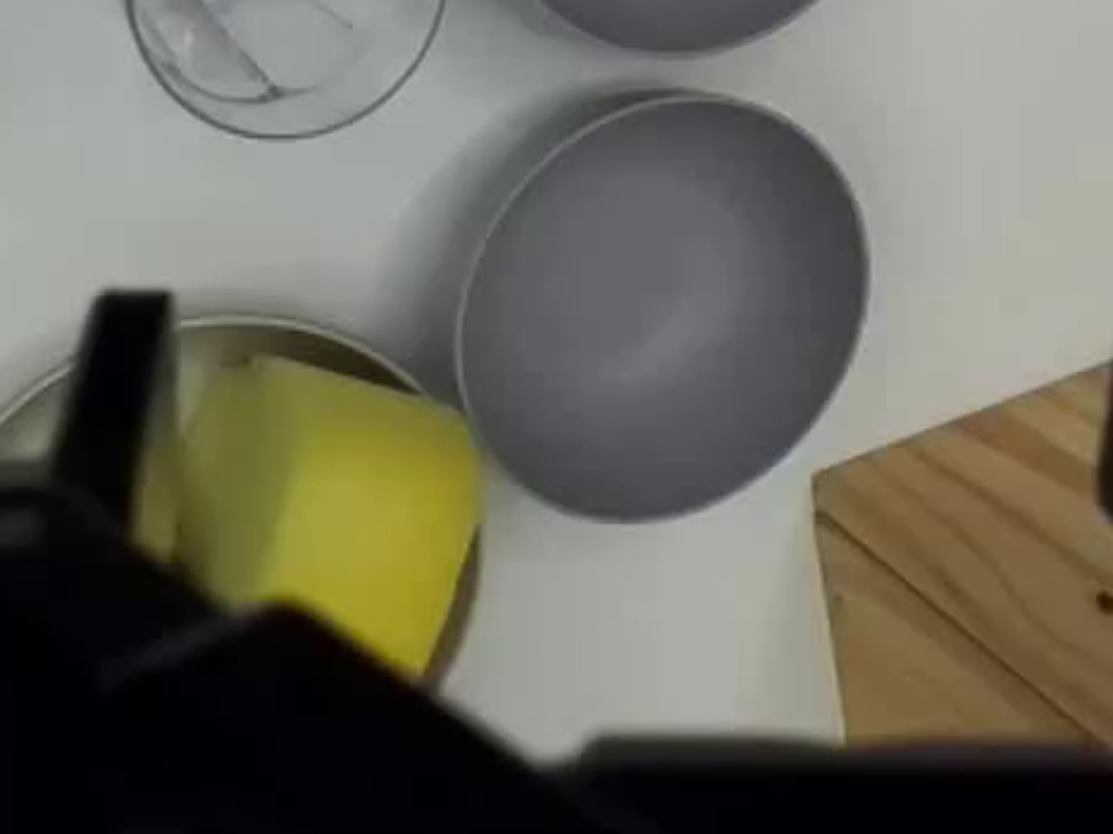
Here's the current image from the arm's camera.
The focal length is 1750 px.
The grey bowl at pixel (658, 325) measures 15.6 cm across.
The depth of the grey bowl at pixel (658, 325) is 72.3 cm.
